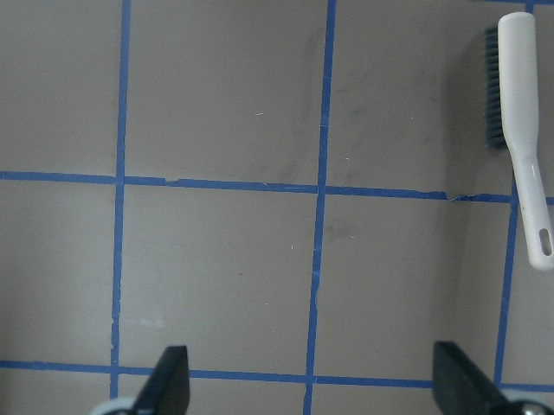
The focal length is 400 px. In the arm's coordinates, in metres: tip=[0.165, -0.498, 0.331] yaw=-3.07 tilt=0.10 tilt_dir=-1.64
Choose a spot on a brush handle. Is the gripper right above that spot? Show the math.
Brush handle: at (535, 216)
Spot straight below the gripper: (287, 255)
Offset right in the picture ≈ 0.257 m
Offset up in the picture ≈ 0.044 m
Picture right, in the arm's axes = (cos(yaw), sin(yaw)) = (cos(-3.07), sin(-3.07)) = (-0.997, -0.072)
Picture up, in the arm's axes = (-sin(yaw), cos(yaw)) = (0.072, -0.997)
Move = offset right × picture right + offset up × picture up = 0.257 × (-0.997, -0.072) + 0.044 × (0.072, -0.997) = (-0.253, -0.062) m
Goal = tip + move = (0.165, -0.498) + (-0.253, -0.062) = (-0.088, -0.560) m
Length of the move = √((-0.253)² + (-0.062)²) = 0.260 m
Lined up (within 0.02 m)? 0.260 ≥ 0.02, so no
